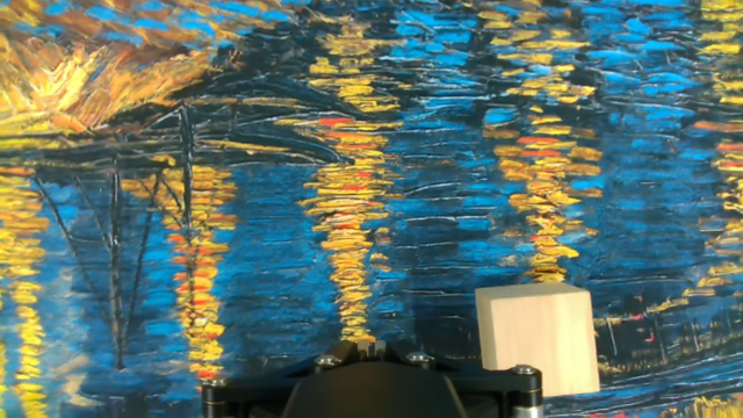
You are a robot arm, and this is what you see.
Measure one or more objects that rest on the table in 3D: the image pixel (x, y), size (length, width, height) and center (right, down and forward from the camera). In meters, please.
light wooden cube: [549, 328], [0.064, 0.063, 0.059], [0.103, 0.081, 0.342] m

